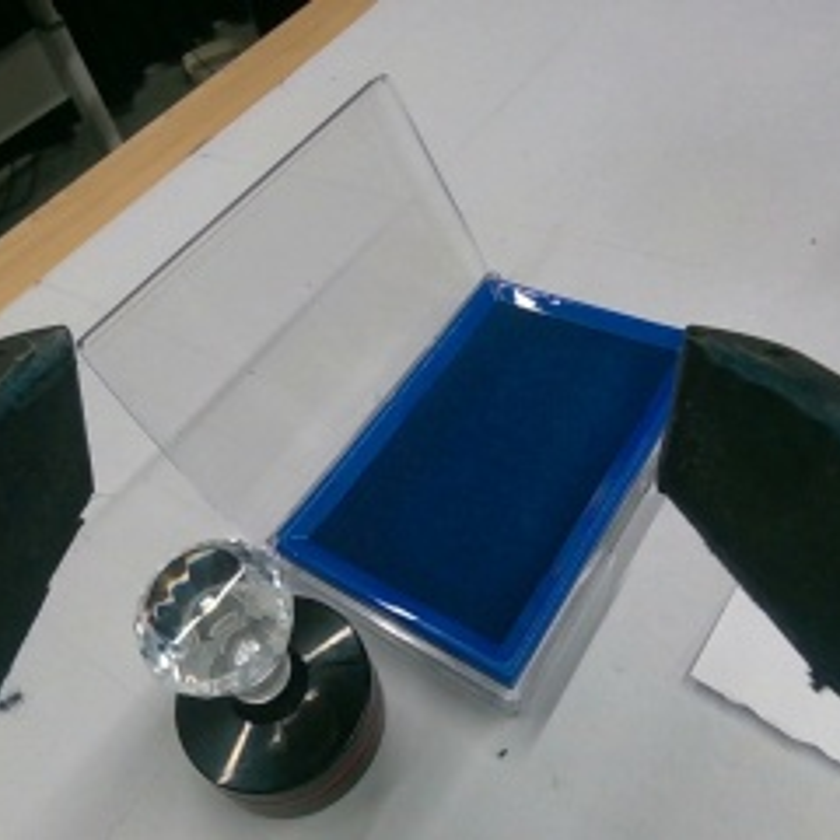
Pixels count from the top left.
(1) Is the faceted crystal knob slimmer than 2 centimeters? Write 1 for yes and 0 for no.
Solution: 0
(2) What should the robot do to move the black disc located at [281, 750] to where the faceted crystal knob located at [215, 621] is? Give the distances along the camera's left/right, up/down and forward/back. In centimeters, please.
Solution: Left: 1.2 centimeters, up: 3.8 centimeters and back: 2.7 centimeters
